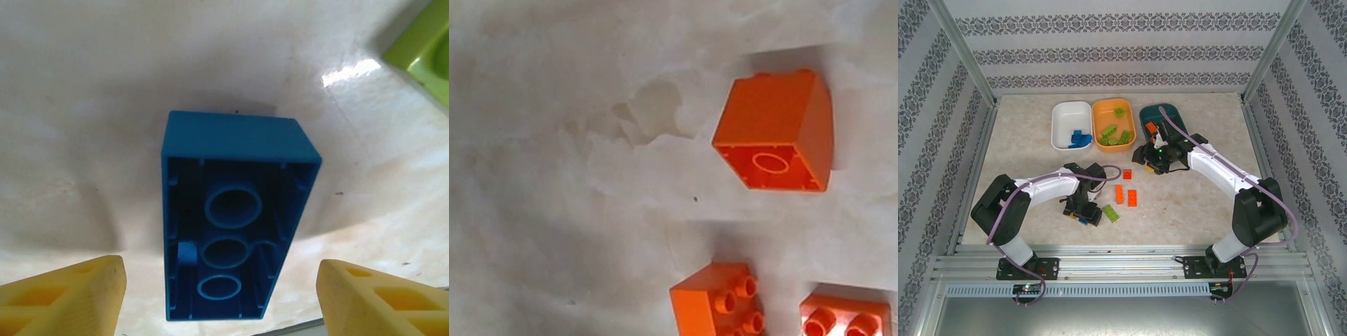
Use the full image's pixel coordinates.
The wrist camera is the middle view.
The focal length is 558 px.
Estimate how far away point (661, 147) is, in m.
0.248
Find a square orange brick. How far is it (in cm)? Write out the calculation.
Position in the image: (775, 130)
Edges: (715, 131), (833, 131)
Apparent span = 833 − 715 = 118 px
Actual span ≈ 4.1 cm
Distance from the camera = focal length × actual span ÷ apparent span = 558 × 4.1 ÷ 118 = 19.4 cm
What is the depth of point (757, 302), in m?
0.238
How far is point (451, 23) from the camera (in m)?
0.319
